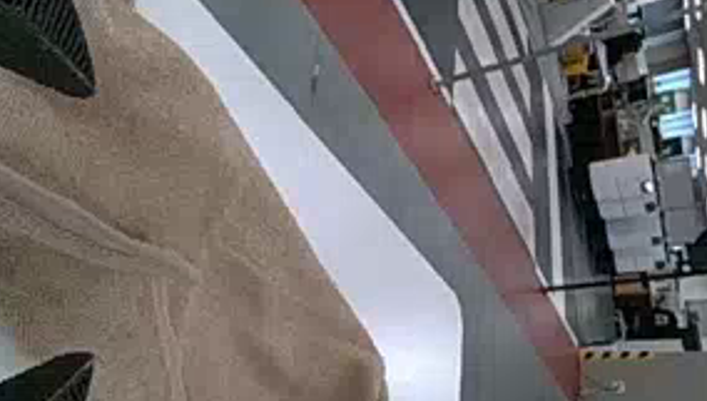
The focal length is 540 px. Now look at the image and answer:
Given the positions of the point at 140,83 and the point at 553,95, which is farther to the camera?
the point at 553,95

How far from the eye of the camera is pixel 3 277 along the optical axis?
22.5 cm

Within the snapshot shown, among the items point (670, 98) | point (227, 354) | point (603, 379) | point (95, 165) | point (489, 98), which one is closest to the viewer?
point (95, 165)

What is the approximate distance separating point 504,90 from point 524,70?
4.171 feet

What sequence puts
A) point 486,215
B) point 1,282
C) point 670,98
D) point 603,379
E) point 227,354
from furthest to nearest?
point 670,98
point 603,379
point 486,215
point 227,354
point 1,282

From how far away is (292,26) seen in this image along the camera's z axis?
2053 millimetres

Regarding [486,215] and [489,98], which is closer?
[486,215]

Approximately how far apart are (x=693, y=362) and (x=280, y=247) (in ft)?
22.072

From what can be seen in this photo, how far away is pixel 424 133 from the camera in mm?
3164

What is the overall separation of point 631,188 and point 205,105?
8238mm

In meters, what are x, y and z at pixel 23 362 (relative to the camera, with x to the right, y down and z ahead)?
(-0.150, 0.074, 0.228)

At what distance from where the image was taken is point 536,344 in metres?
4.743

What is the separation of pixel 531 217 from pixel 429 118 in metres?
2.502

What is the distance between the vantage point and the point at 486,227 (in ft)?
13.076

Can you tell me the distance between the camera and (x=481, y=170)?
4.099 meters

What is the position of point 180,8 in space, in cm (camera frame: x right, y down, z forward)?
(-11.7, -12.9, 35.9)

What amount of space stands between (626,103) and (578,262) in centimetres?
220.7

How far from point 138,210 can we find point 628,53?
8372mm

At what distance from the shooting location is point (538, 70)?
709.9 centimetres

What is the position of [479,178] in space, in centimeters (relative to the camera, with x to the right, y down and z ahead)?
(89.8, -15.8, 402.1)

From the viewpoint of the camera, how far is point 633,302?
8.008 meters

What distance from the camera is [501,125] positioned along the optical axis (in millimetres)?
4878
